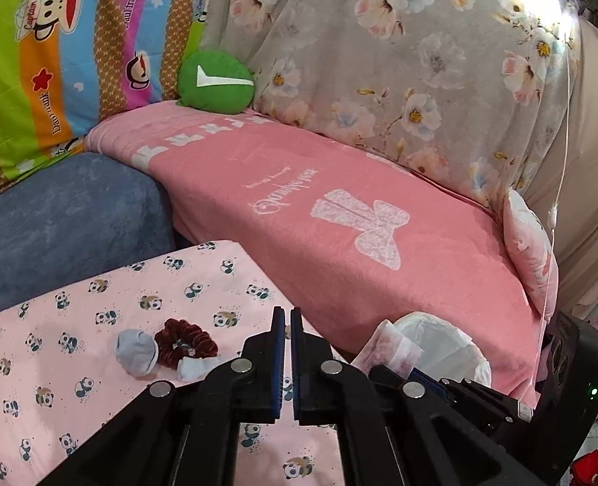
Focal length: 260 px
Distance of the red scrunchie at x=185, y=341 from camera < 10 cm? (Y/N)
N
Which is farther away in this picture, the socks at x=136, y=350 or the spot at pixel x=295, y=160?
the spot at pixel x=295, y=160
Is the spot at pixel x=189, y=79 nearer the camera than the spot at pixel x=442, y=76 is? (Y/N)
N
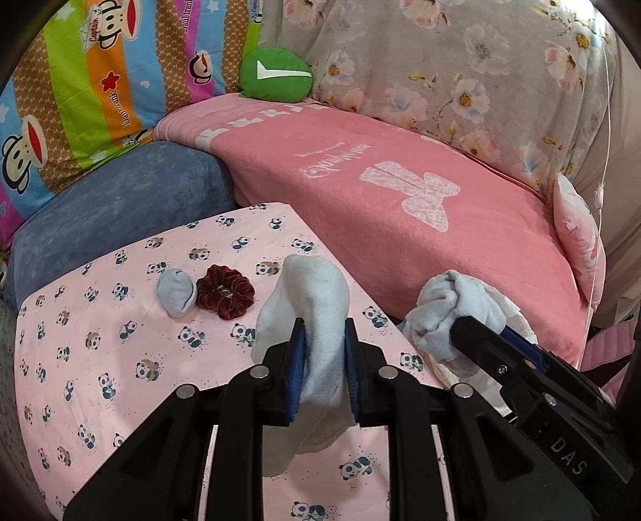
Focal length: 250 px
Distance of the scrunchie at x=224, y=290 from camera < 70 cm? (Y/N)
Y
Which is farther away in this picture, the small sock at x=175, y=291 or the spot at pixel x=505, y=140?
the spot at pixel x=505, y=140
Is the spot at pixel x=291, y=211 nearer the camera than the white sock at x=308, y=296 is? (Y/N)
N
